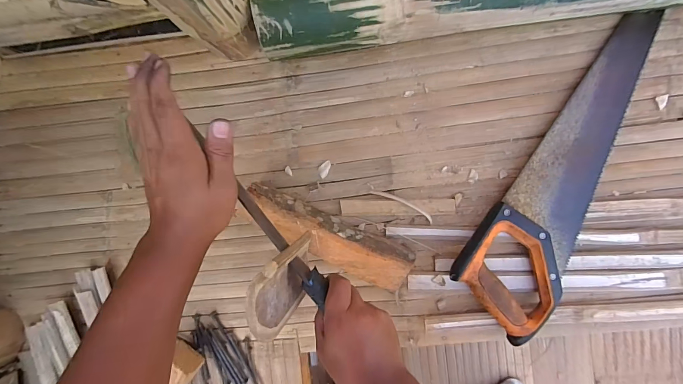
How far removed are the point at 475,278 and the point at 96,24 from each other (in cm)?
53.4

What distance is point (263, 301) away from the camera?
0.30 metres

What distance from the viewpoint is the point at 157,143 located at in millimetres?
278

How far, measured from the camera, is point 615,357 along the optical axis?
928mm

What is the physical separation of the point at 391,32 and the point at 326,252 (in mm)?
292

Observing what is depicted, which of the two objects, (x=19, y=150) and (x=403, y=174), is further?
(x=19, y=150)

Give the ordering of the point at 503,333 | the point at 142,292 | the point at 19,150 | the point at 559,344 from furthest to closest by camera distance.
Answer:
1. the point at 559,344
2. the point at 19,150
3. the point at 503,333
4. the point at 142,292

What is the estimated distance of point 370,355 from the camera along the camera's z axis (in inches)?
13.21

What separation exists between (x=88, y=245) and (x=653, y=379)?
136.8cm

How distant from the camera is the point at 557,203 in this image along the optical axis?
455 millimetres

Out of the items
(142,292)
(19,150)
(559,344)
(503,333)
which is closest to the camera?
(142,292)

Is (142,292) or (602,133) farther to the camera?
(602,133)

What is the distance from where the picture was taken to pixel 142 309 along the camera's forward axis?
0.893ft

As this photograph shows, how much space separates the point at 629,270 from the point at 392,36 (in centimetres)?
44.1

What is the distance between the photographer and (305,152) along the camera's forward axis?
0.50 metres

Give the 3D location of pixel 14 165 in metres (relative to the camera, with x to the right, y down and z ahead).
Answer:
(-0.528, -0.043, 0.549)

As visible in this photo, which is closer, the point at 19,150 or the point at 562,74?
the point at 562,74

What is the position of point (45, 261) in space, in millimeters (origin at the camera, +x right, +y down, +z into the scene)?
(-462, 109, 530)

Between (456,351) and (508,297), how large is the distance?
2.020 ft

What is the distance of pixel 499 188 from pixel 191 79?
475mm

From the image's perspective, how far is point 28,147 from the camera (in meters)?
0.55

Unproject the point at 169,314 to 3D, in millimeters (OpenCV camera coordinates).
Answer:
(-143, 102, 283)

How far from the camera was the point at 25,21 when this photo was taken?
1.096 ft
